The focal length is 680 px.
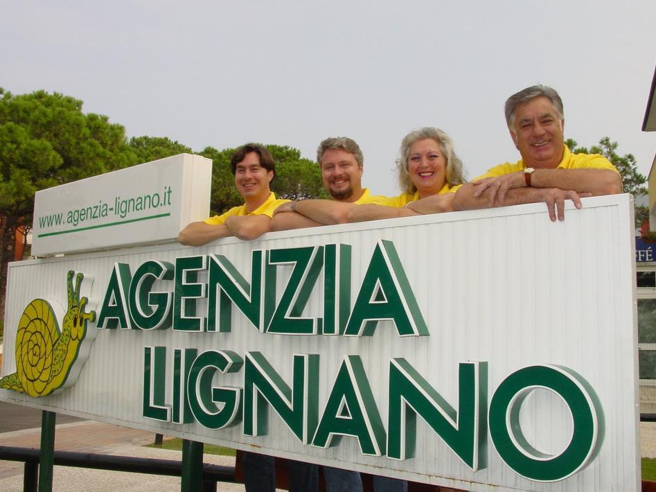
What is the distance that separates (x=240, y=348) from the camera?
321cm

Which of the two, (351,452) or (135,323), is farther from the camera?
(135,323)

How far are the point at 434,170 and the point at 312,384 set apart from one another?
1052 mm

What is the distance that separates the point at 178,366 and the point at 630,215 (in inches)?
90.7

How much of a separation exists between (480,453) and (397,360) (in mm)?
450

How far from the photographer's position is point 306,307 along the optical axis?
2906mm

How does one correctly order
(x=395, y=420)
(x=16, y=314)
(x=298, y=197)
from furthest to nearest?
1. (x=298, y=197)
2. (x=16, y=314)
3. (x=395, y=420)

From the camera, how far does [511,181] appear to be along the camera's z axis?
232cm

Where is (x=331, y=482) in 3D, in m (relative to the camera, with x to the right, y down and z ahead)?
(0.02, 1.03, 2.98)

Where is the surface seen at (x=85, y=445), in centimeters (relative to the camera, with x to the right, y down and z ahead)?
(-329, 270, 932)

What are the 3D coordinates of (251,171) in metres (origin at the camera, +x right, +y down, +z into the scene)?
(-0.39, -0.39, 3.54)

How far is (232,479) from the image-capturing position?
4321mm

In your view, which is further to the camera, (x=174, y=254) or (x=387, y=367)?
(x=174, y=254)

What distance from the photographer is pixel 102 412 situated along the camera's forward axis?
4039mm

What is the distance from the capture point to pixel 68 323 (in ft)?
14.1

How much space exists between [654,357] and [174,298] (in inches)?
550

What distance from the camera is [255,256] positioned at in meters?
3.14

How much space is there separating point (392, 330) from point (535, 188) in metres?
0.76

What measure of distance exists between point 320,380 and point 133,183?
1.76 metres

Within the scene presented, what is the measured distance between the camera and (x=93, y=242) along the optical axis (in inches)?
166

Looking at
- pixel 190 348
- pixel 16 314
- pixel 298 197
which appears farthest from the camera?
pixel 298 197

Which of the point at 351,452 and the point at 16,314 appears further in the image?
the point at 16,314

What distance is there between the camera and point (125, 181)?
13.0ft
